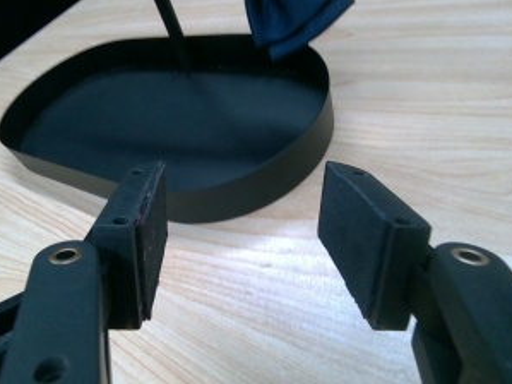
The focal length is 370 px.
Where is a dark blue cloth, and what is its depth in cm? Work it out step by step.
Pixel: (295, 2)
Endpoints: (249, 16), (339, 16)
Span in pixels = 339 - 249 = 90 px
Physical span: about 4.5 cm
Distance from the camera = focal length * physical span / span in pixels = 370 * 4.5 / 90 = 18.5 cm
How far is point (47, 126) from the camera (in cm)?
35.5
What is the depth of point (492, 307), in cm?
5.5
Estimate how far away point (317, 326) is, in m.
0.155
